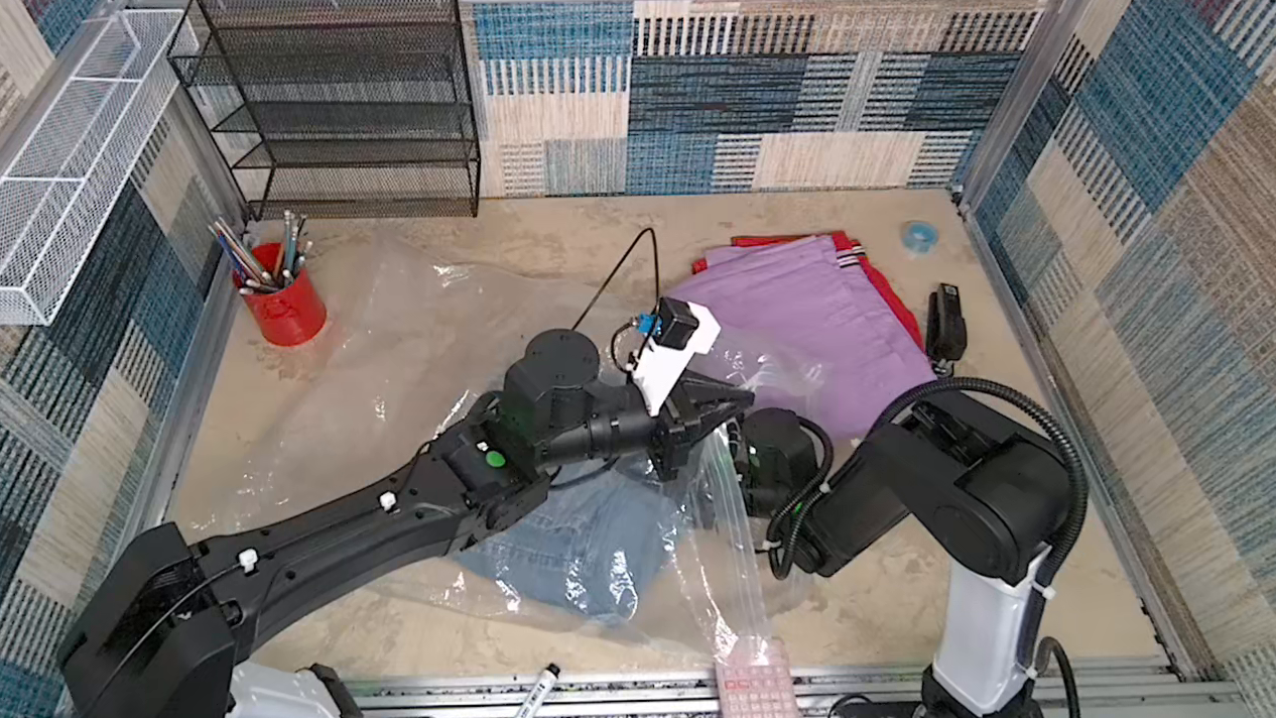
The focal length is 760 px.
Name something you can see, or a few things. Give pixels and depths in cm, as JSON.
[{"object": "red folded trousers", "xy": [845, 246], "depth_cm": 110.0}, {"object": "red pen cup", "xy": [288, 312], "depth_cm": 101.5}, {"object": "white wire mesh basket", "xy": [24, 247], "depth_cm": 72.5}, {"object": "black wire mesh shelf", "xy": [333, 102], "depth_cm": 111.8}]
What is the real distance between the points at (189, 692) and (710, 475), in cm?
44.2
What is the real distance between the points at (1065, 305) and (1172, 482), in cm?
26.6
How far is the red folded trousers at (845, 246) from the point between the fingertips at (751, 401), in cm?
50.5
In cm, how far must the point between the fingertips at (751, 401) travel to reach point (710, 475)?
8.0
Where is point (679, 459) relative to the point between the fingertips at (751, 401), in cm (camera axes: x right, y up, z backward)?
-7.1, -3.8, 5.6
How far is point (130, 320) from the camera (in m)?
0.975
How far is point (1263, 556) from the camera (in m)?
0.747
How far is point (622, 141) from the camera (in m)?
1.191
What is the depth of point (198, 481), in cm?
95.8
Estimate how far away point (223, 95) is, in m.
1.095
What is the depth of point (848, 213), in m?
1.223
